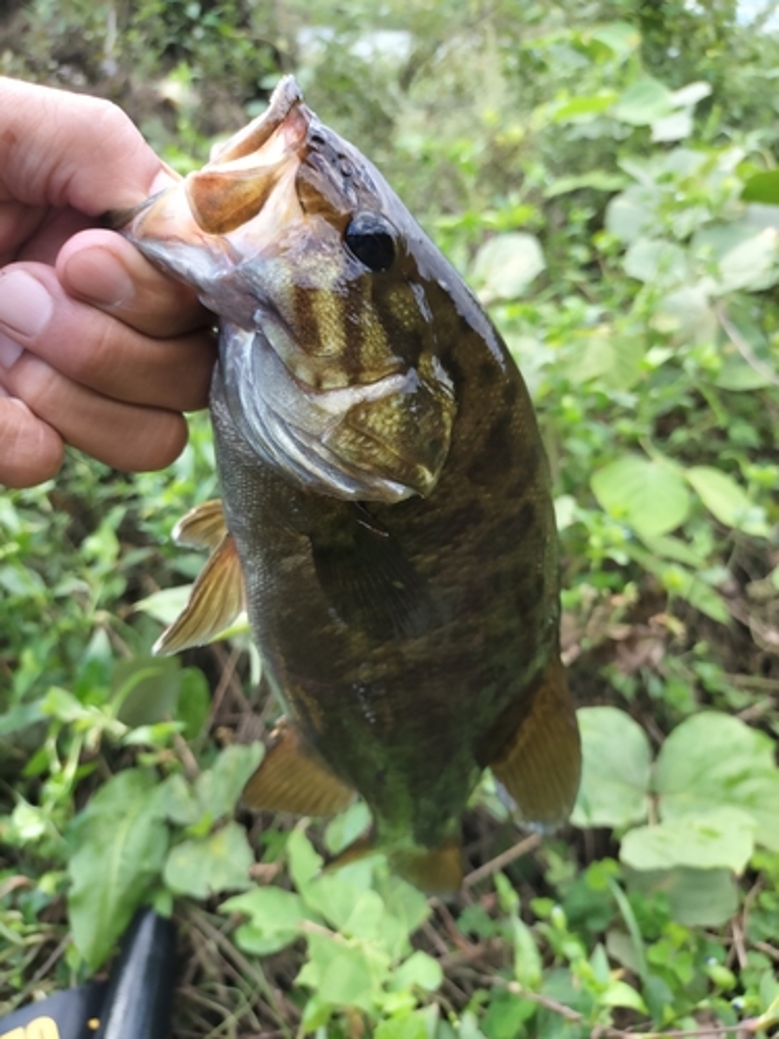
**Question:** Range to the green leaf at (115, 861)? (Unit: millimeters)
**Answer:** The green leaf at (115, 861) appears at a camera distance of 454 millimeters.

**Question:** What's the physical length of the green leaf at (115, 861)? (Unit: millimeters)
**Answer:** The estimate for the length of the green leaf at (115, 861) is 80 millimeters.

